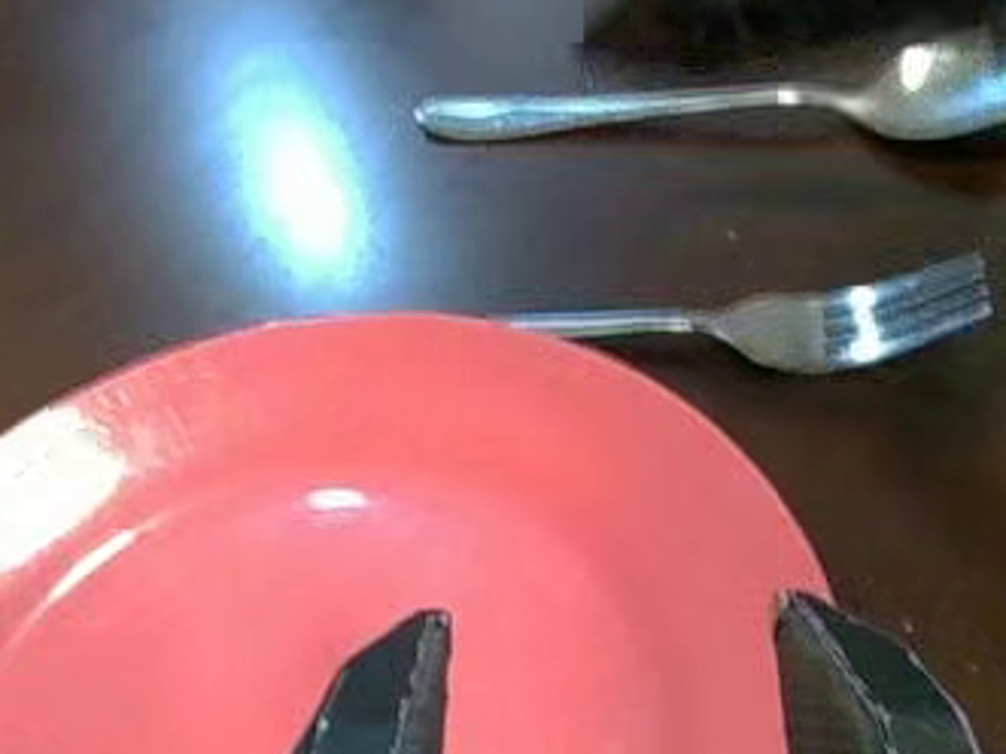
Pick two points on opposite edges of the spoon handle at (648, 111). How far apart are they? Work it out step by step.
Real size ≈ 12.5 cm
Edges: (418, 121), (840, 104)
Apparent size = sqrt((840 - 418)^2 + (121 - 104)^2) = 422 px
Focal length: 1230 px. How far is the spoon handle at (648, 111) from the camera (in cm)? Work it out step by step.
Depth = focal length * real size / apparent size = 1230 * 12.5 / 422 = 36.4 cm
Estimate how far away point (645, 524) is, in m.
0.248
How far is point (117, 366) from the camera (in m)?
0.330
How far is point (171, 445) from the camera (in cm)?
28.7
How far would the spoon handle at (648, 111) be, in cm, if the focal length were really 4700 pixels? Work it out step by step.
Depth = focal length * real size / apparent size = 4700 * 12.5 / 422 = 139.2 cm
